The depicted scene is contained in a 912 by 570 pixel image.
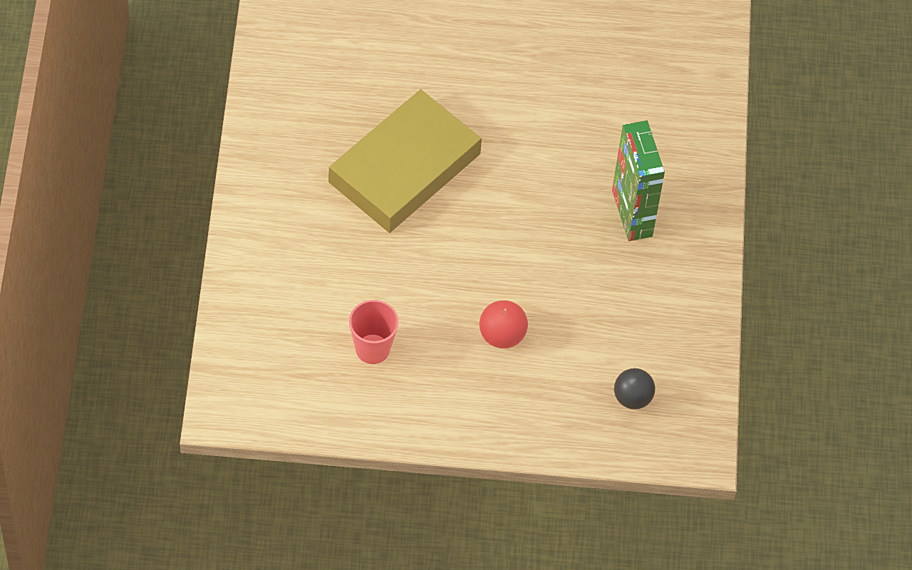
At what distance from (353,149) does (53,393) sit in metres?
0.691

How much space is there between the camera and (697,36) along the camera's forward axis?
4.531 meters

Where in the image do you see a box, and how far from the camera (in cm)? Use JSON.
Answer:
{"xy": [405, 160], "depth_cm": 434.8}

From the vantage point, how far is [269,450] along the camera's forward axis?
4153 millimetres

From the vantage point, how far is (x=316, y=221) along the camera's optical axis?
434.0 centimetres

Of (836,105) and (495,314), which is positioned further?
(836,105)

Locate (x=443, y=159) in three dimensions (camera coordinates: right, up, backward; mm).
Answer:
(-18, 178, -4352)

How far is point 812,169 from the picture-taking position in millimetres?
5187

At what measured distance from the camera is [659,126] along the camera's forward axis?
4.447 metres

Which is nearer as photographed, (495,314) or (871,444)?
(495,314)

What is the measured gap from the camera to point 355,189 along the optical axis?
432.1cm

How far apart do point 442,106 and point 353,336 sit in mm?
413

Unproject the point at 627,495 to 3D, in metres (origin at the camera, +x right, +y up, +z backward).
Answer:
(0.273, -0.335, -4.859)

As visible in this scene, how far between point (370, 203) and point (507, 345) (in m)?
0.294

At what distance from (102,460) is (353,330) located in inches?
31.83

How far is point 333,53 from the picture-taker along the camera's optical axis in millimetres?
4488

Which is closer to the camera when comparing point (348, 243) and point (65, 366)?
point (348, 243)

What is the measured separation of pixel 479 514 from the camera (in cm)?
483.2
